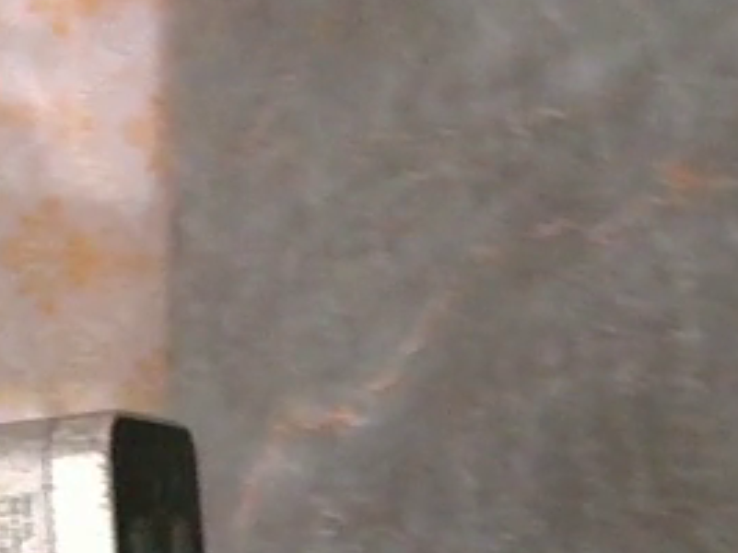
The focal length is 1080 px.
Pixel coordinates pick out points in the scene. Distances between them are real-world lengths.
distance between the point at (17, 170) and the point at (592, 504)	41.2 cm.
the point at (17, 170) observed depth	56.5 cm.
depth to the point at (92, 12)	58.2 cm.
the point at (606, 136)-the point at (504, 48) closer to camera	The point at (606, 136).
depth reading for the point at (592, 504)	23.5 cm.
lens-to-point at (598, 172) distance	24.0 cm.
the point at (534, 380) camera depth	25.7 cm.
Euclidean distance the point at (598, 172) to the point at (534, 380)	5.2 cm.
